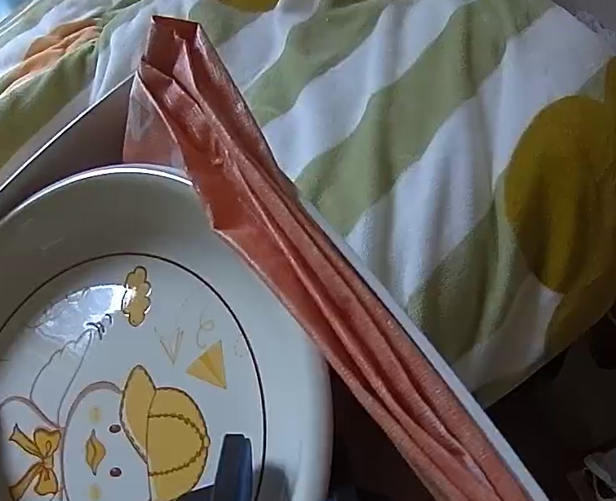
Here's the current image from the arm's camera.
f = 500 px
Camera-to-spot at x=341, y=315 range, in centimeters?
9.8 cm

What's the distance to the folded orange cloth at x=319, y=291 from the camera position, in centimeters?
10.0 cm

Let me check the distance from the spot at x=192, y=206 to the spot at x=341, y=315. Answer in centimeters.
6.3 cm

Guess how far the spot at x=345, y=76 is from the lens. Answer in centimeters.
42.2 cm

